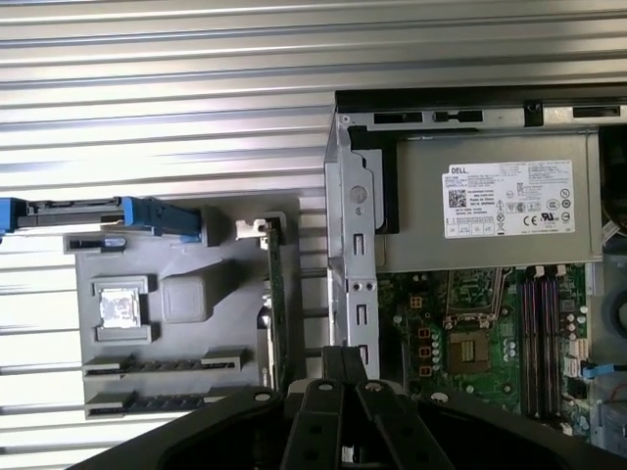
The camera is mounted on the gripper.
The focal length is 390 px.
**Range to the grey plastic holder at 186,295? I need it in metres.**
0.236 m

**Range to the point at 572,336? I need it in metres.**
0.358 m

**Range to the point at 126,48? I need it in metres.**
0.376 m

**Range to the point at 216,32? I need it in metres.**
0.376 m

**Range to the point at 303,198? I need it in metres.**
0.379 m

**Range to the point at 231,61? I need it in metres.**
0.377 m

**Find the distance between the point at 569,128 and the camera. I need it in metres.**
0.220 m

